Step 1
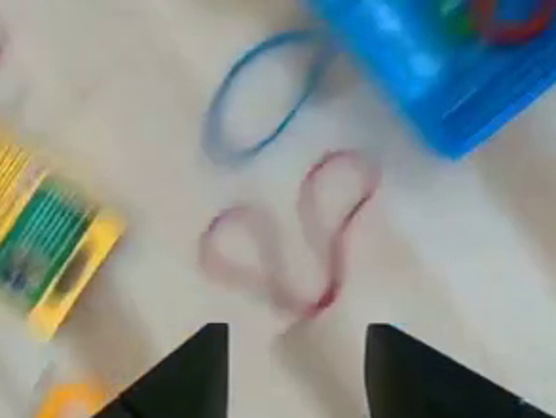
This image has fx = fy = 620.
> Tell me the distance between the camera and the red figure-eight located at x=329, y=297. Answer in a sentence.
The distance from the camera to the red figure-eight located at x=329, y=297 comes out to 12.2 inches.
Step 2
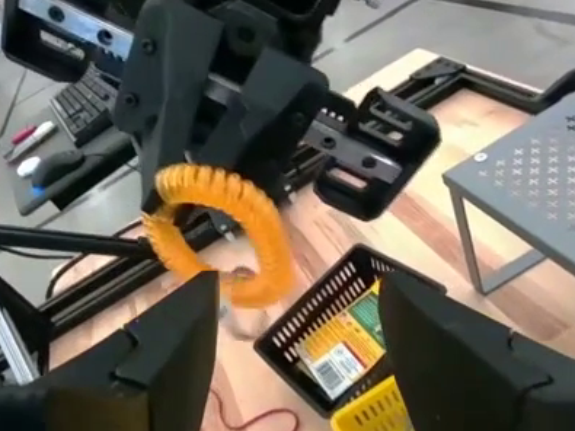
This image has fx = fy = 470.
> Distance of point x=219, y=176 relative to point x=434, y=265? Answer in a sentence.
Point x=219, y=176 lies at a distance from point x=434, y=265 of about 17.2 inches.
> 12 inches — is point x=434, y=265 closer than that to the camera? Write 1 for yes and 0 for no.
0
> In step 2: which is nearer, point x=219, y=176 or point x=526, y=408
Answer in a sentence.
Point x=219, y=176 and point x=526, y=408 differ in depth, and the closer of them is point x=526, y=408.
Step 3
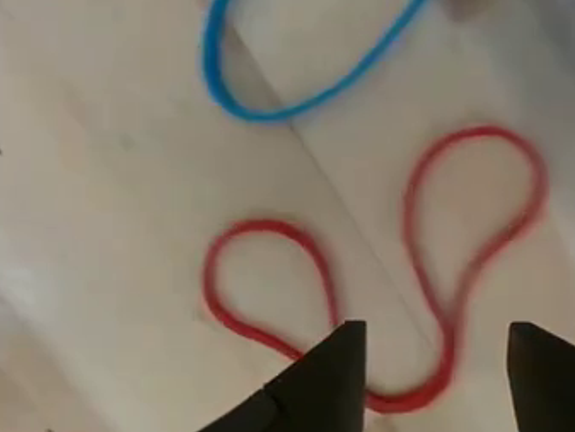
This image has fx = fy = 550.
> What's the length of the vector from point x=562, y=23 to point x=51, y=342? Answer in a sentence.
The real-world distance between point x=562, y=23 and point x=51, y=342 is approximately 6.2 inches.
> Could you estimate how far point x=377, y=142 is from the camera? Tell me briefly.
Point x=377, y=142 is at a depth of 5.3 inches.
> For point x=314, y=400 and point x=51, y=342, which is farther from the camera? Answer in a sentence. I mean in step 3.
As for point x=314, y=400 and point x=51, y=342, the farther away is point x=51, y=342.
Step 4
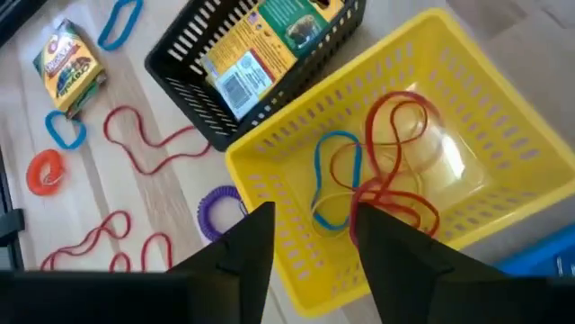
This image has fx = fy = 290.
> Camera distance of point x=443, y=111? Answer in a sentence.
From the viewpoint of this photo, point x=443, y=111 is 7.7 inches away.
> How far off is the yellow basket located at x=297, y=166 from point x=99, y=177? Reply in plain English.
Straight-line distance, point x=99, y=177 to the yellow basket located at x=297, y=166: 8.8 inches.
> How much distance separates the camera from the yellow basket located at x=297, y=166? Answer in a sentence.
The yellow basket located at x=297, y=166 has a depth from the camera of 9.0 inches.
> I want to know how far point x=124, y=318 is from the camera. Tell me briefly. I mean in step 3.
In camera coordinates, point x=124, y=318 has a depth of 6.3 inches.
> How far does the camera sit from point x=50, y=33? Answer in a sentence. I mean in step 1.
From where the picture was taken, point x=50, y=33 is about 12.4 inches away.
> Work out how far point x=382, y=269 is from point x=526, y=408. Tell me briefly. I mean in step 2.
Point x=382, y=269 and point x=526, y=408 sit about 17.2 inches from each other.
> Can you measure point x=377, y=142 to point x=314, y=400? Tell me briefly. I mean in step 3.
distance from point x=377, y=142 to point x=314, y=400 is roughly 3.1 inches
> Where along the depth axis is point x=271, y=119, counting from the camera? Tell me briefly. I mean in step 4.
Measured from the camera, point x=271, y=119 is 7.1 inches away.
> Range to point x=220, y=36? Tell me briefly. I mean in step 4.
The picture puts point x=220, y=36 at a depth of 10.0 inches.
